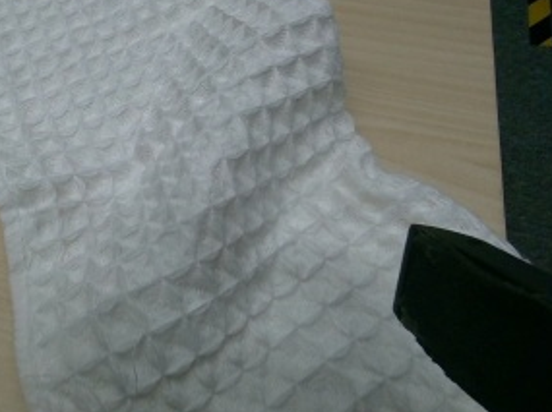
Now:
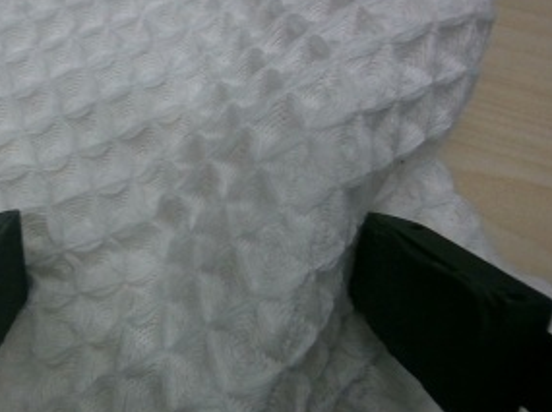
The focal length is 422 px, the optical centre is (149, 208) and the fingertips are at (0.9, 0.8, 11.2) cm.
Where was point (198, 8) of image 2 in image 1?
[162, 42]
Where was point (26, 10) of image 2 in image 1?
[51, 49]
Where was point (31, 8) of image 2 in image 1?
[55, 48]
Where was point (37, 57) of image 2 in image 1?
[59, 73]
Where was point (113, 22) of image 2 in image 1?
[107, 52]
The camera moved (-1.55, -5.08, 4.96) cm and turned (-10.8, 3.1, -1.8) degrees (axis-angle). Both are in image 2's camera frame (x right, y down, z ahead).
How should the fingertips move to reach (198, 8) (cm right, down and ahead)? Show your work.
Same point in image 1: (162, 42)
Lens distortion: small
With the camera's turn undone = (162, 42) rotated by (10.8, -3.1, 1.8) degrees = (146, -58)
Shift in y = -58 - 8 = -66 px
Pixels from centre = -58 - 208 = -266 px
Depth = (focal length × move down - pixels from centre × move ahead) / shift = (422 × (-5.08) - (-266) × 4.96) / (-66) = (-2143.76 - (-1319.36)) / (-66) = -824.4 / (-66) = 12.5 cm
Right of the camera = (x - centre x) × depth / focal length = (198 - 149) × 12.5 / 422 = 1.5 cm
Down from the camera = (y - centre y) × depth / focal length = (8 - 208) × 12.5 / 422 = -5.9 cm
Offset = (right, down, depth) - fingertips = (1.5, -5.9, 12.5) - (0.9, 0.8, 11.2) = (0.6, -6.7, 1.3) cm
Between the fingers? no
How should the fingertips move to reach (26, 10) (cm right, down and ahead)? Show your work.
Same point in image 1: (51, 49)
Lens distortion: small
With the camera's turn undone = (51, 49) rotated by (10.8, -3.1, 1.8) degrees = (23, -57)
Shift in y = -57 - 10 = -67 px
Pixels from centre = -57 - 208 = -265 px
Depth = (focal length × move down - pixels from centre × move ahead) / shift = (422 × (-5.08) - (-265) × 4.96) / (-67) = (-2143.76 - (-1314.4)) / (-67) = -829.36 / (-67) = 12.4 cm
Right of the camera = (x - centre x) × depth / focal length = (26 - 149) × 12.4 / 422 = -3.6 cm
Down from the camera = (y - centre y) × depth / focal length = (10 - 208) × 12.4 / 422 = -5.8 cm
Offset = (right, down, depth) - fingertips = (-3.6, -5.8, 12.4) - (0.9, 0.8, 11.2) = (-4.5, -6.6, 1.2) cm
Between the fingers? no
